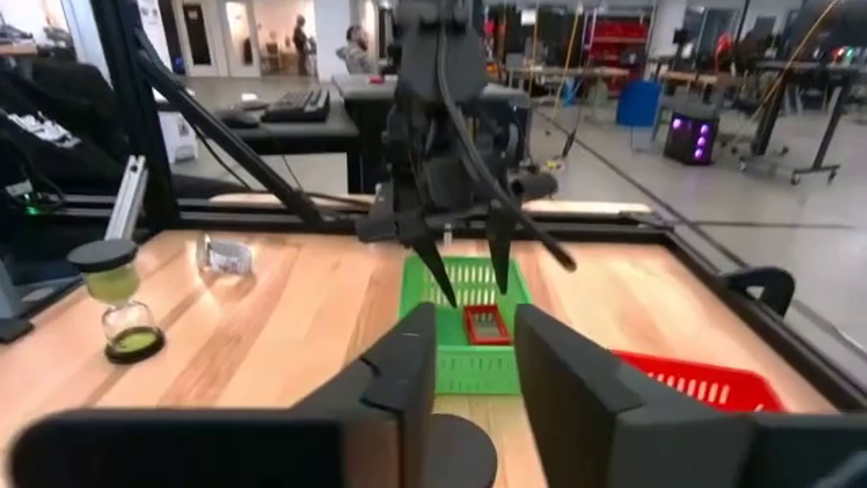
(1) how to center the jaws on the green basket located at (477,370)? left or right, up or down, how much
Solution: 0.9 in to the right, then 6.1 in down
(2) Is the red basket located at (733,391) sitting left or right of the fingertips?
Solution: right
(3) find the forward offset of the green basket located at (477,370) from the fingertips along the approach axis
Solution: 7.5 in
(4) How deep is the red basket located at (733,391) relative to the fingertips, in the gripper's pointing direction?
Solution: 6.0 in
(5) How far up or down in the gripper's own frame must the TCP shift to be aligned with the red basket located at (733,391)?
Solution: 5.6 in down
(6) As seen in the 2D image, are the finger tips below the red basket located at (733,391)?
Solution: no
